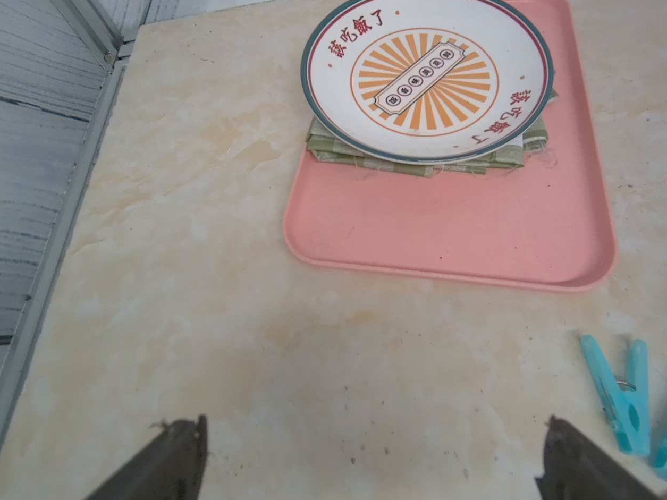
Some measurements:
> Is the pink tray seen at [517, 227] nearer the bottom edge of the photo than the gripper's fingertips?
no
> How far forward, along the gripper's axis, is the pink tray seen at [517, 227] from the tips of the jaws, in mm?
153 millimetres
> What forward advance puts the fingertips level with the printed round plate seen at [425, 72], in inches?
10.2 inches
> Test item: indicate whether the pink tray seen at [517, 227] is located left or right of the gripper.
right
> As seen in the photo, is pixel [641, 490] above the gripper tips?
no
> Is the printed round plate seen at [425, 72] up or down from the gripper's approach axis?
up
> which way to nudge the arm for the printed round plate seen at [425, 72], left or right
right
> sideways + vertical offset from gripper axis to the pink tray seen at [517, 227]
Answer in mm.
right by 108 millimetres, down by 23 millimetres
